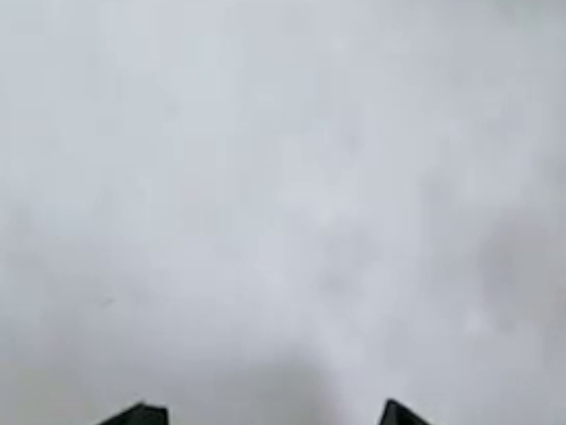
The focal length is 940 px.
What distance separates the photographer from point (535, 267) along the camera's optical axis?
137 millimetres

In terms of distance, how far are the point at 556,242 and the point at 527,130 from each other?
0.055 feet

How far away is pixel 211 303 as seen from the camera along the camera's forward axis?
13.5cm

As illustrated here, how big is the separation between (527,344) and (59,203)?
71mm

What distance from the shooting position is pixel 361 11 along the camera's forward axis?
14.3cm

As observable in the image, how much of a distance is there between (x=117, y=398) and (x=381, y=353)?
0.127ft

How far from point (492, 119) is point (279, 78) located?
0.031m

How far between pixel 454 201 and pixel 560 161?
0.053 feet

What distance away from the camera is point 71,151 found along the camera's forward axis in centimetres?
13.9

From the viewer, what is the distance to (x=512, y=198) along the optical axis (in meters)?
0.139

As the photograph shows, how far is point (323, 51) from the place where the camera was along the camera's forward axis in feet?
0.466

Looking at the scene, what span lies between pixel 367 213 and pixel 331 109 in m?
0.016

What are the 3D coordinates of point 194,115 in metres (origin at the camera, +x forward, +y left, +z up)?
(0.140, 0.013, 0.014)

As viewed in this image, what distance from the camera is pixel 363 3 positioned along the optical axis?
143mm

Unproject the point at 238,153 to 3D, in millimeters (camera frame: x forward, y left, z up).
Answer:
(139, 7, 9)

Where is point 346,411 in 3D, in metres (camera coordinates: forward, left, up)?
(0.133, -0.009, -0.028)

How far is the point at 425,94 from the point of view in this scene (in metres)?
0.141

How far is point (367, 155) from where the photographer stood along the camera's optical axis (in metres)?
0.139
